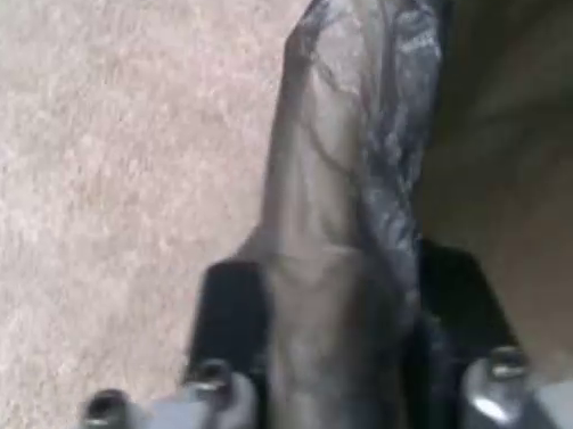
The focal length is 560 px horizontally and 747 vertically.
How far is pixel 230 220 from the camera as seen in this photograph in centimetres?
40.3

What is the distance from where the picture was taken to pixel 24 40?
46.4 centimetres

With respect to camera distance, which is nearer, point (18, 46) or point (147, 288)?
point (147, 288)

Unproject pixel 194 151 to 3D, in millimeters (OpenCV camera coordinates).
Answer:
(-69, -34, 423)

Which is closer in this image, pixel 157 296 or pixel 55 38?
pixel 157 296

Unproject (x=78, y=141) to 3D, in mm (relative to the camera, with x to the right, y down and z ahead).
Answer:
(-159, -41, 429)

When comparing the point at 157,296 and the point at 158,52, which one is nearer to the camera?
the point at 157,296

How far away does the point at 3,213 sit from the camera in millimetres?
410

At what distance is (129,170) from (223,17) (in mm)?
125

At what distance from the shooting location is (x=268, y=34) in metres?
0.457

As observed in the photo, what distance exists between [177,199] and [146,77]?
8.8cm

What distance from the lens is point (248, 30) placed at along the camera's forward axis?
0.460 m

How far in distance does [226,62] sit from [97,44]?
10.7cm

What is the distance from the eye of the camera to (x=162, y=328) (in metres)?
0.377

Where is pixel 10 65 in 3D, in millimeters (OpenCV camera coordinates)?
(-223, -90, 456)

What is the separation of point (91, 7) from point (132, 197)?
0.146 m

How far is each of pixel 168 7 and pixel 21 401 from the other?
0.256 meters

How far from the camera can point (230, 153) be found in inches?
16.59

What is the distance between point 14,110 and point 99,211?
0.103 meters

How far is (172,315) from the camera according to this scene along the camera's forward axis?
38.0cm

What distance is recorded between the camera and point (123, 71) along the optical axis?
450 mm
